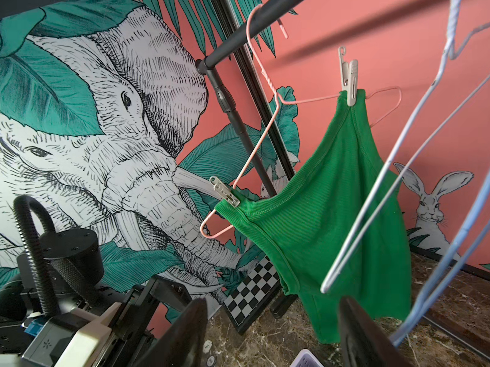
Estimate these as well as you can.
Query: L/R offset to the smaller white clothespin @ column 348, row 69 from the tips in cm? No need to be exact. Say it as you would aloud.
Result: eleven centimetres to the right
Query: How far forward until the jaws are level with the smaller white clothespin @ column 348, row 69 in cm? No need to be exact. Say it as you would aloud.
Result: twenty-eight centimetres
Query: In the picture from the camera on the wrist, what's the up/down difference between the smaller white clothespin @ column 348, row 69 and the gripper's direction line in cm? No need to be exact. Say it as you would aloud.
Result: ten centimetres up
